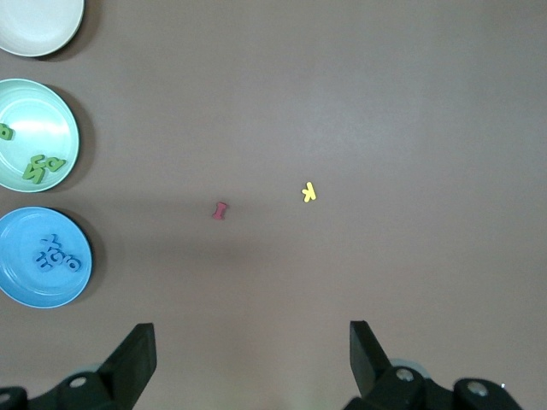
(1) At what distance from the camera does point [255, 371] appear?
a: 476 mm
b: 670 mm
Solution: b
(2) At what distance from the camera does point [166, 245] appear?
a: 206 mm
b: 1114 mm
c: 635 mm
d: 362 mm
Solution: c
(3) At what distance from the camera does point [138, 297] appear?
a: 651 mm
b: 1168 mm
Solution: a
